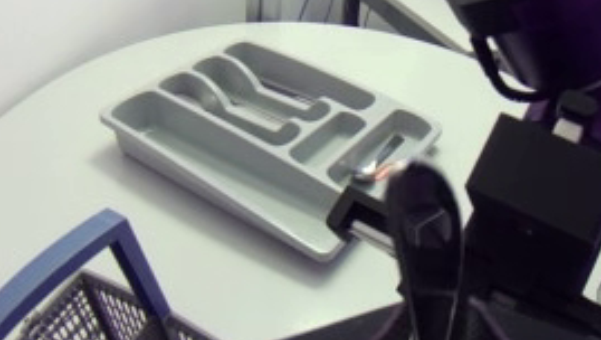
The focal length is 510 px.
How far is point column 311, row 115 to point column 327, row 274 (inches)? 10.0
Along the viewing direction, how far away is point column 23, row 240 (inches)? 20.4
Need depth of point column 235, row 88 from the camera. In inches, please. 29.4
